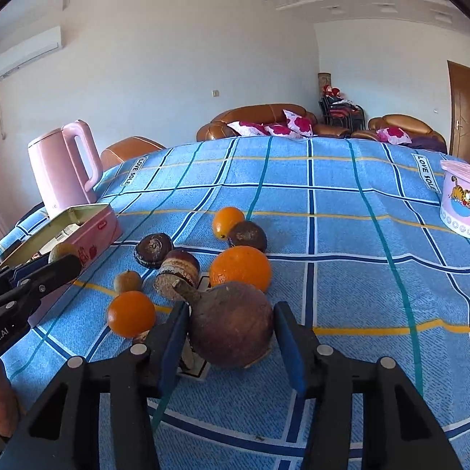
Which way would a fan aimed from the pink kettle at the large brown fruit located at <231, 317> push the air, right or left as seen by the camera?
Right.
Which side of the large brown fruit located at <231, 317> would I tap, left or right as seen in the image, to move it farther from the pink kettle?
Left.
